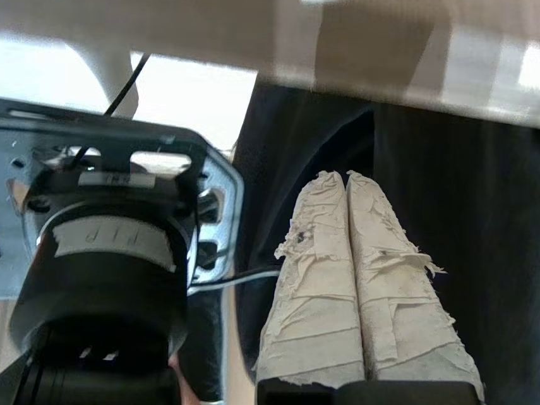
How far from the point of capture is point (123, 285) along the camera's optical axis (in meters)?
0.211

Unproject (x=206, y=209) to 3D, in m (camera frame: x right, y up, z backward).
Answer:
(-0.042, -0.005, -0.273)

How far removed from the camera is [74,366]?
7.43 inches

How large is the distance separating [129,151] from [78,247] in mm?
65

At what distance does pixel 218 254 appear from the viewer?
0.286 metres

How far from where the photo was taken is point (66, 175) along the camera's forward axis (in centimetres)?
25.3

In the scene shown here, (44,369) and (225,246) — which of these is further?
(225,246)

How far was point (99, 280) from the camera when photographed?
0.210 metres

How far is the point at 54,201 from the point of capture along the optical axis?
24.8 centimetres

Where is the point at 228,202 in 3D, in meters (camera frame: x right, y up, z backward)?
(-0.027, 0.000, -0.274)

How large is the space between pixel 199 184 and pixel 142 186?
0.112 ft

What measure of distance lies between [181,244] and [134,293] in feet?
0.165

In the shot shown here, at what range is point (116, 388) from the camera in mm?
182

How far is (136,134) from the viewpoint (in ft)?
0.812

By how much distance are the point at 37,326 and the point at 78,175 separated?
9.2 centimetres

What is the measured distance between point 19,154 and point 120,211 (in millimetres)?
66

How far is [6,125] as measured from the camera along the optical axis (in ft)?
0.780

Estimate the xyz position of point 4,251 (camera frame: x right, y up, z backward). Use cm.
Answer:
(-18.1, -3.4, -29.3)

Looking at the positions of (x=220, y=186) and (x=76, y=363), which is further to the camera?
(x=220, y=186)

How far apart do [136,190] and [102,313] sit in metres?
0.081
